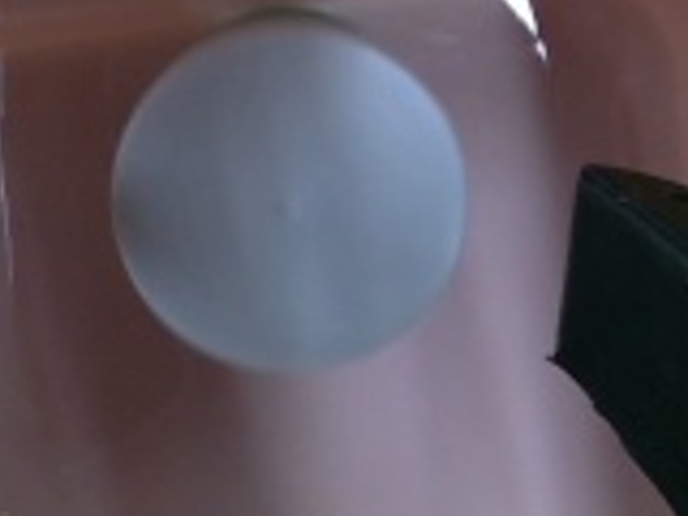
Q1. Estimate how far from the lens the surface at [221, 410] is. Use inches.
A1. 6.7 in.

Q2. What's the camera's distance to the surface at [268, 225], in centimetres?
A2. Approximately 10.6 cm.

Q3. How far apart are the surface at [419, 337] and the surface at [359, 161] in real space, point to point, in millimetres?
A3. I'd say 68 mm.

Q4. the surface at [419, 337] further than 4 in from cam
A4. Yes

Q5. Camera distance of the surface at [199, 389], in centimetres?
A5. That's 16.8 cm.

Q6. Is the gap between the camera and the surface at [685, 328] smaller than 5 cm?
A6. No

